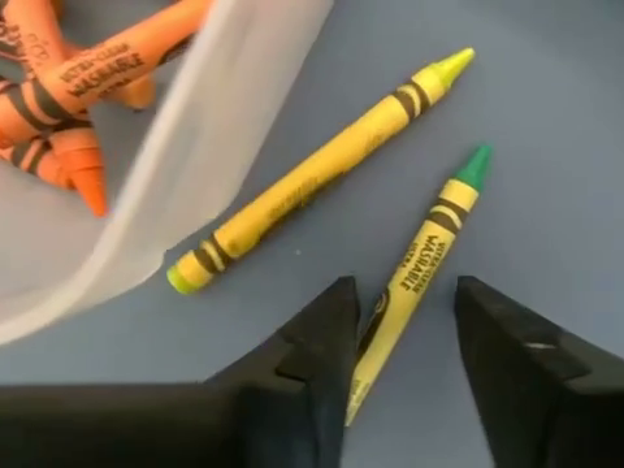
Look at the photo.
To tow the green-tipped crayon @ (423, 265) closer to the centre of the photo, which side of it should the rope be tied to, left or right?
left

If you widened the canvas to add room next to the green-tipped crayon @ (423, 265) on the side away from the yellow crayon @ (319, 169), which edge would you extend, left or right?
right

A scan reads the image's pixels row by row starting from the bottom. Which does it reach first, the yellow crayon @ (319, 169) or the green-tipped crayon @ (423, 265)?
the green-tipped crayon

